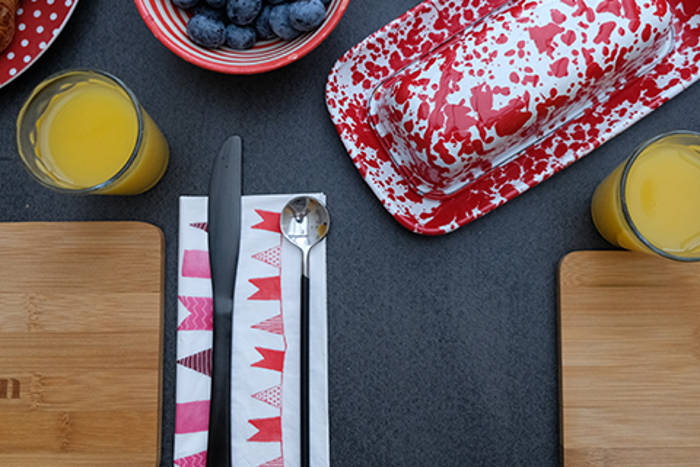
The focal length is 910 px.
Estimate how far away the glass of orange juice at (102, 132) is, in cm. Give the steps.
Opposite edges: (16, 140), (167, 140)
True span ~ 8.1 cm
Span in pixels = 167 - 16 = 151 px
Depth = focal length * true span / span in pixels = 910 * 8.1 / 151 = 48.8 cm
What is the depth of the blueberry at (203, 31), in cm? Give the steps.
Opposite edges: (187, 31), (225, 31)
True span ~ 2.0 cm
Span in pixels = 225 - 187 = 38 px
Depth = focal length * true span / span in pixels = 910 * 2.0 / 38 = 47.9 cm
